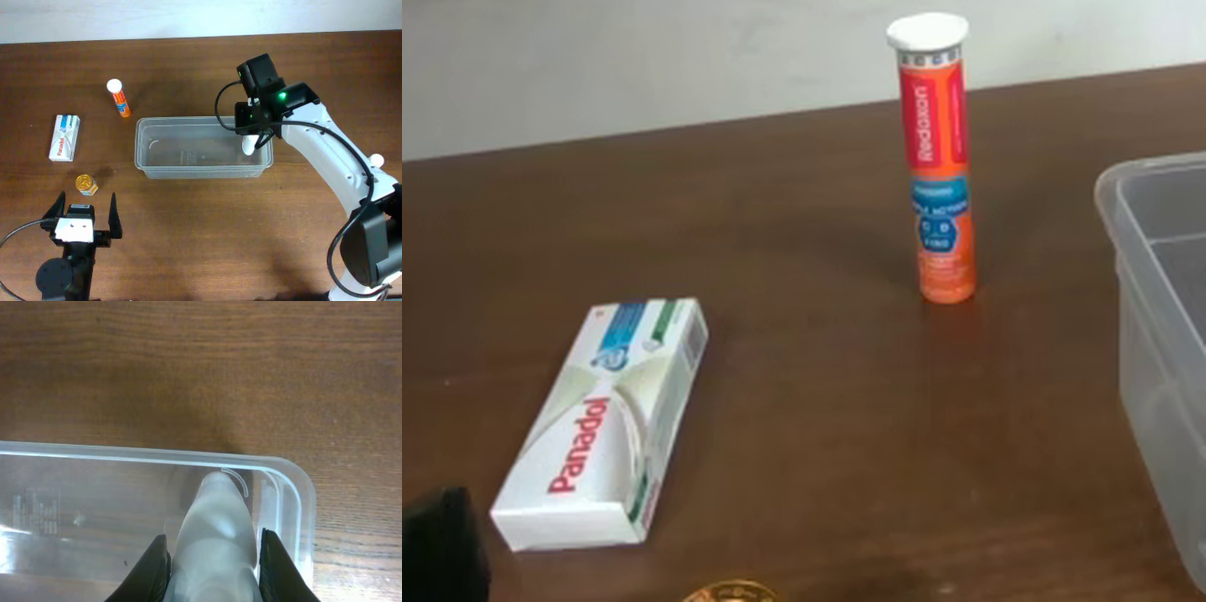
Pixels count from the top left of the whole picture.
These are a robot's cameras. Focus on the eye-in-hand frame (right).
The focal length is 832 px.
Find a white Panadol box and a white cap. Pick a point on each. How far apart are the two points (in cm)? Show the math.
White Panadol box: at (605, 421), depth ≈ 32.2 cm
White cap: at (928, 32), depth ≈ 34.1 cm
Offset in the image plane ≈ 20.2 cm
Depth offset = 34.1 − 32.2 = 1.9 cm
Straight-line distance = √(offset in the image plane² + depth offset²) = √(20.2² + 1.9²) = 20.3 cm
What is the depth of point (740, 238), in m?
0.48
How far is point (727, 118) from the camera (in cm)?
62.4
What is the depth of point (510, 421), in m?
0.37
